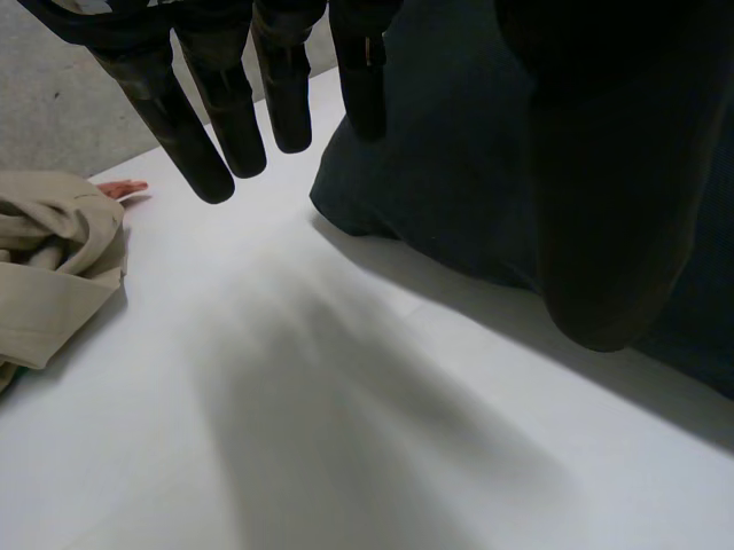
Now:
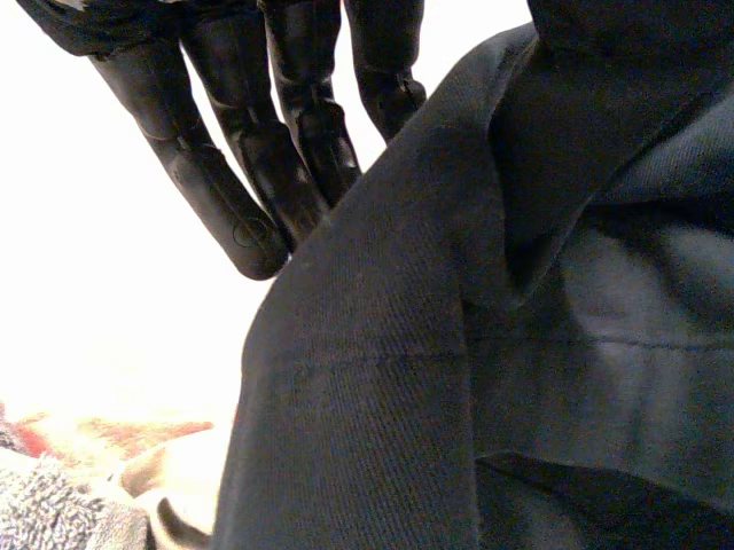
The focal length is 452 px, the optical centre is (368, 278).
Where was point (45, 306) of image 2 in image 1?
out of view
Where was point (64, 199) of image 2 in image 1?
out of view
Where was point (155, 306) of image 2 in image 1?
out of view
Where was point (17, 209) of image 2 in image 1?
out of view
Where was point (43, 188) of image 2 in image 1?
out of view
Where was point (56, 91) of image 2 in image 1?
out of view
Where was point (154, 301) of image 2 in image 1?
out of view
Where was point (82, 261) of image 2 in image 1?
out of view
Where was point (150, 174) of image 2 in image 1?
out of view
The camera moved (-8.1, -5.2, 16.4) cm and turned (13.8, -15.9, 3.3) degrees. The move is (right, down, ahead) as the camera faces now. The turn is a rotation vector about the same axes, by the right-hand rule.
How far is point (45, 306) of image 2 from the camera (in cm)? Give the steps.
In image 1: out of view, so can't triangulate
Depth ~ 43.7 cm
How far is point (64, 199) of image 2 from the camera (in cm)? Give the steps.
In image 1: out of view, so can't triangulate
Depth ~ 42.5 cm
